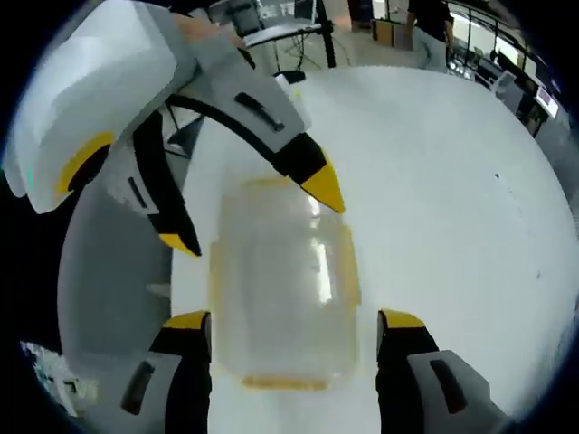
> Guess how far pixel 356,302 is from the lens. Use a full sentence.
Pixel 356,302 appears at a camera distance of 0.183 m.
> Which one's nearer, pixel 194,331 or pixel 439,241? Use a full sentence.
Of pixel 194,331 and pixel 439,241, the lower depth value goes to pixel 194,331.
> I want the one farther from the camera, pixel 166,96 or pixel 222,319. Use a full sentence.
Of pixel 166,96 and pixel 222,319, the more remote from the camera is pixel 222,319.
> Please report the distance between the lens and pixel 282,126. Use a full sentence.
Pixel 282,126 appears at a camera distance of 0.082 m.
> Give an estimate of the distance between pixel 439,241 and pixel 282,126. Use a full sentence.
Pixel 439,241 and pixel 282,126 sit about 0.225 m from each other.
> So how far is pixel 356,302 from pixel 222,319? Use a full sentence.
In the real scene, pixel 356,302 and pixel 222,319 are separated by 0.160 m, point to point.
